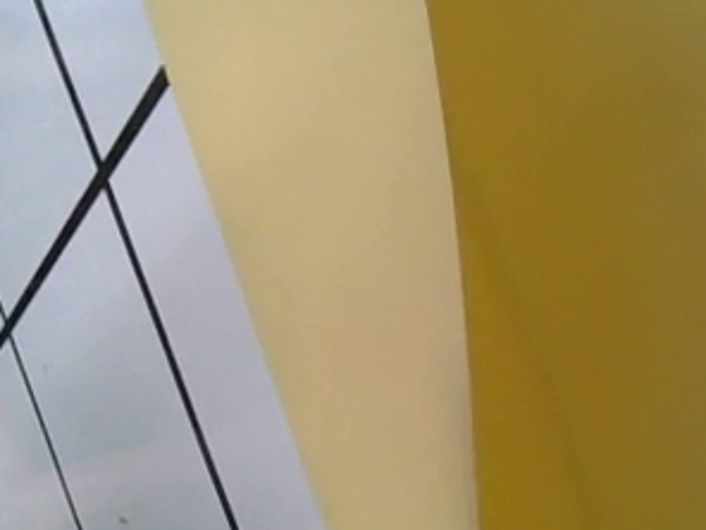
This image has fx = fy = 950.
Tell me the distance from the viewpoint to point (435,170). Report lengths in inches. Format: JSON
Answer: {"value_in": 4.6}
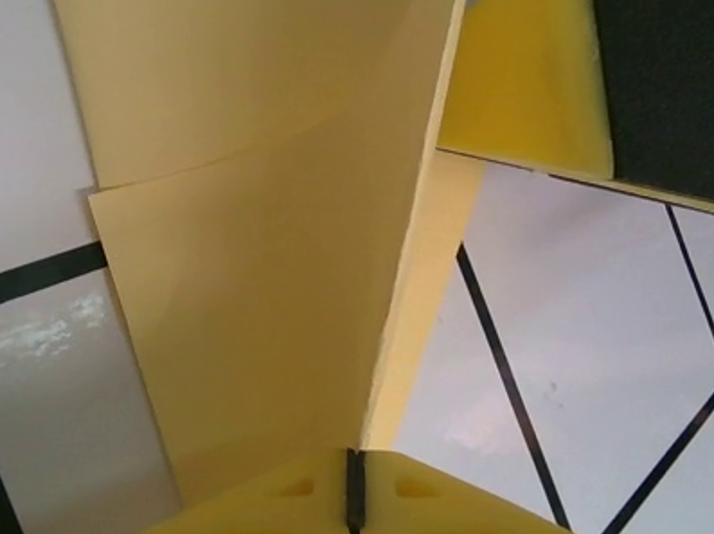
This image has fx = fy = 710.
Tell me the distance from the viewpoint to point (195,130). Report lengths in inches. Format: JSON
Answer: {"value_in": 4.6}
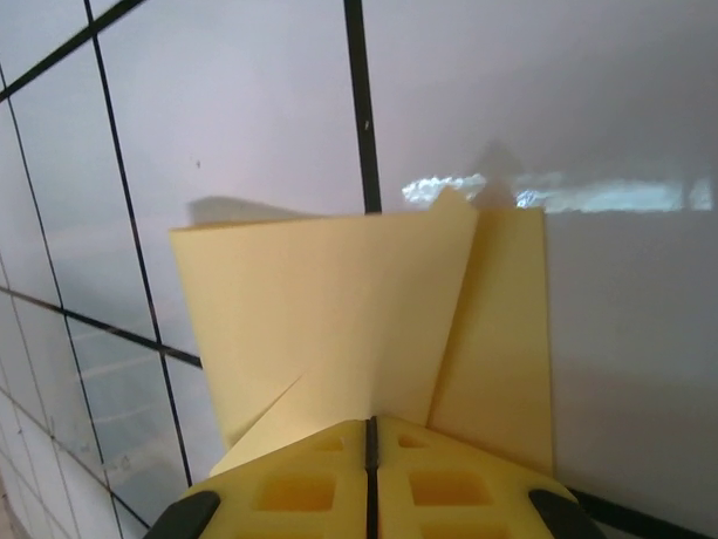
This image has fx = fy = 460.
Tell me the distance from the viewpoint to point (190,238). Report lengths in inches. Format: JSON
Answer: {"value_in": 4.6}
